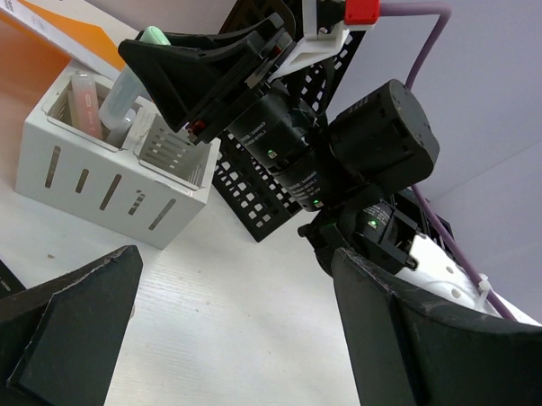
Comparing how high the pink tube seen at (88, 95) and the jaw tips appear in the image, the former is higher.
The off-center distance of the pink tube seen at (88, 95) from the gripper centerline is 17 cm left.
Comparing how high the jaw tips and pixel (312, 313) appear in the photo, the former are higher.
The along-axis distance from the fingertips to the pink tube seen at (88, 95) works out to 25 cm.
